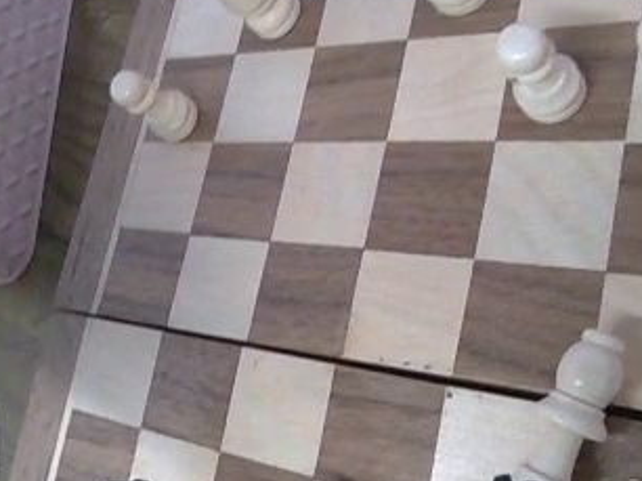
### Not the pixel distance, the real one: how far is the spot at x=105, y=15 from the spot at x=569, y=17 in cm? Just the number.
21.3

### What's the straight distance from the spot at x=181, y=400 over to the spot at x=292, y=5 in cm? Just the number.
12.0

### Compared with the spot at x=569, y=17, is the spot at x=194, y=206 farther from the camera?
yes

